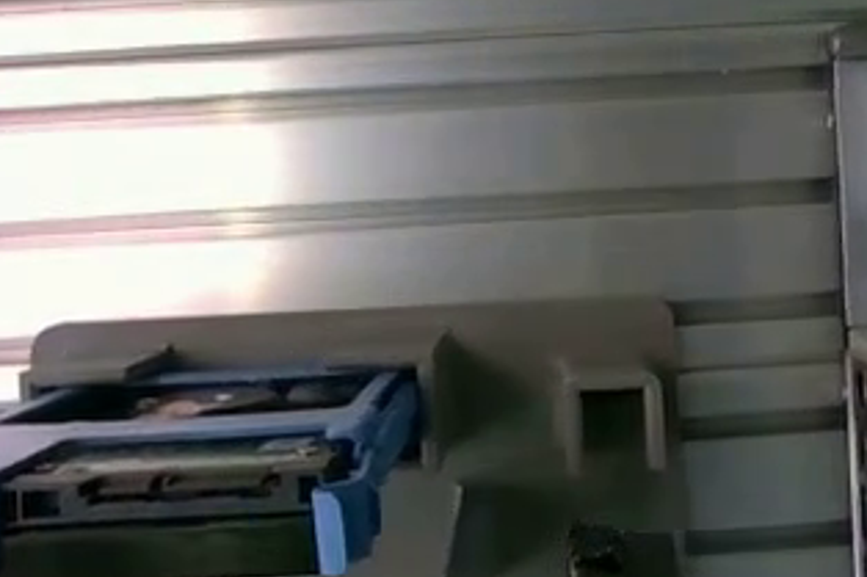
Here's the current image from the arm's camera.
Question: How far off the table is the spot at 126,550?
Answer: 15.6 centimeters

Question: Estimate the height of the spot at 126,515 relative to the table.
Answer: 15.5 centimeters

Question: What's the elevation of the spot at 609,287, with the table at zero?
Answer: 0.0 centimeters

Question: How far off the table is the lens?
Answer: 38.0 centimeters

